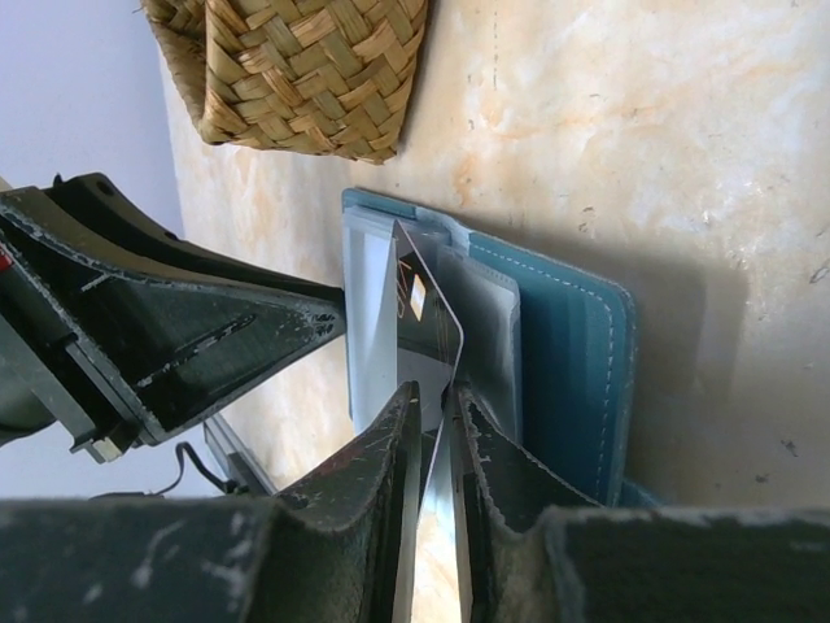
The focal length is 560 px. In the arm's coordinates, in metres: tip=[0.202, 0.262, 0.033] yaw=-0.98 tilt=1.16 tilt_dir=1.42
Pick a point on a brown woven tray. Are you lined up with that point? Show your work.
Brown woven tray: at (292, 68)
Spot straight below the gripper: (441, 391)
Gap right in the image ≈ -0.032 m
Gap up in the image ≈ 0.084 m
Image right, in the arm's axes = (cos(yaw), sin(yaw)) = (cos(-0.98), sin(-0.98)) = (0.557, -0.830)
Image up, in the arm's axes = (-sin(yaw), cos(yaw)) = (0.830, 0.557)
Move = gap right × image right + gap up × image up = -0.032 × (0.557, -0.830) + 0.084 × (0.830, 0.557) = (0.052, 0.073) m
Goal = tip + move = (0.202, 0.262) + (0.052, 0.073) = (0.254, 0.335) m
Distance to move = √(0.052² + 0.073²) = 0.090 m
Lined up (within 0.02 m)? 0.090 ≥ 0.02, so no
